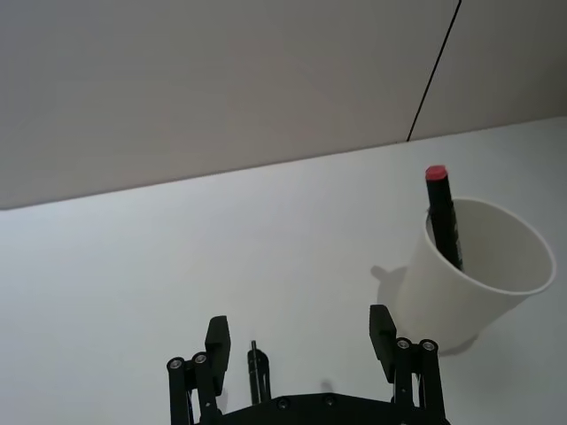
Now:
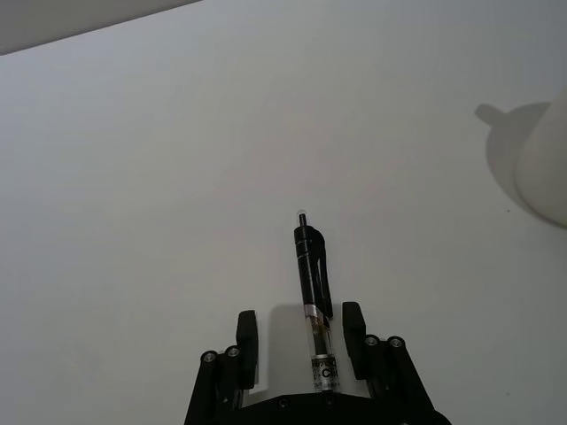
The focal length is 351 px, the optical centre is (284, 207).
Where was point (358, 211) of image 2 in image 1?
[289, 342]
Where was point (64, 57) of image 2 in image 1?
[80, 219]
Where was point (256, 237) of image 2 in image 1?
hidden
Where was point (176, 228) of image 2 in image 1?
[157, 354]
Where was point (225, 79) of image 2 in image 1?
[200, 243]
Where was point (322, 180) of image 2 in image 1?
[265, 319]
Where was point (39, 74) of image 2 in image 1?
[59, 231]
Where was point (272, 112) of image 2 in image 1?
[232, 269]
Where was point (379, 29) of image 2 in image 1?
[305, 216]
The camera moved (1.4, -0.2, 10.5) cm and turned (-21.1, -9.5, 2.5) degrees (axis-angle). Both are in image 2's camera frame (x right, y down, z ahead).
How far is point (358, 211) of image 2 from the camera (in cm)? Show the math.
Match in image 1: (289, 342)
Lens distortion: small
Corrected for the turn = (289, 342) rotated by (21.1, 9.5, -2.5) degrees = (349, 206)
Shift in x = 349 - 358 = -9 px, too small to triangulate
Depth: about 20.0 cm
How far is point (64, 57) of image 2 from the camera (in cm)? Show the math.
Match in image 1: (80, 219)
Lens distortion: small
Corrected for the turn = (80, 219) rotated by (21.1, 9.5, -2.5) degrees = (142, 97)
Shift in x = 142 - 64 = 78 px
Pixels from centre = 142 - 284 = -142 px
Depth = (focal length * move right - pixels from centre * move ahead) / shift = (351 * 1.4 - (-142) * 10.5) / 78 = (491.4 - (-1491)) / 78 = 1982.4 / 78 = 25.4 cm
